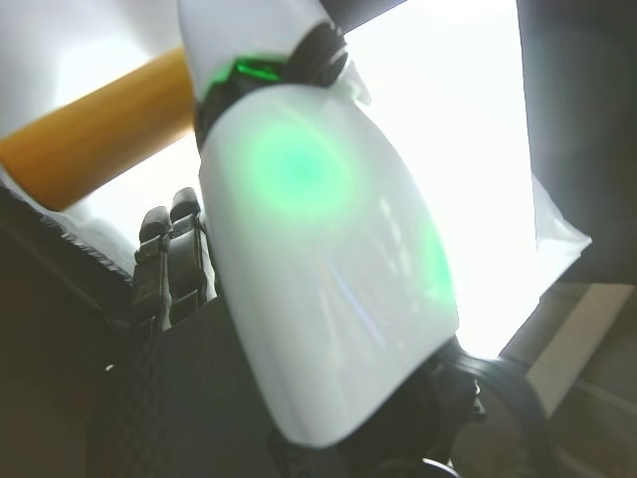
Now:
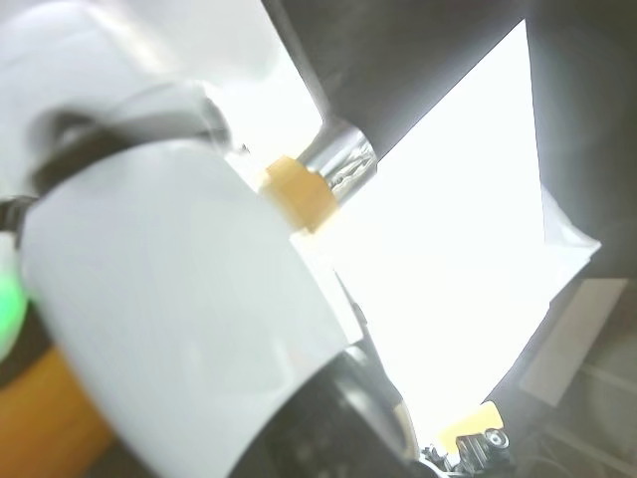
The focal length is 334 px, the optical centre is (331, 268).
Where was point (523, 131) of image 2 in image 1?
[514, 117]
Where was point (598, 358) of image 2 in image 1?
[594, 373]
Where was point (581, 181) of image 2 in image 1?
[572, 174]
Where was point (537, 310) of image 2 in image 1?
[527, 302]
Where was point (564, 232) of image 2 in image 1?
[555, 225]
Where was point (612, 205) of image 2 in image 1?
[602, 200]
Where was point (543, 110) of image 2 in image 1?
[535, 98]
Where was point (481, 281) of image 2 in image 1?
[469, 262]
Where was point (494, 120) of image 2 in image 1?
[485, 102]
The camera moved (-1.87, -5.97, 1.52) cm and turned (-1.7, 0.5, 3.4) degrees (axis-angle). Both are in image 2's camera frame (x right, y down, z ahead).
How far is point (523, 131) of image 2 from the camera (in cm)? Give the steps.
Same point in image 1: (514, 117)
Lens distortion: too large to triangulate
Depth ≈ 45.0 cm
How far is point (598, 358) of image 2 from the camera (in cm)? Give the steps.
Same point in image 1: (594, 373)
Lens distortion: too large to triangulate
Depth ≈ 186.7 cm
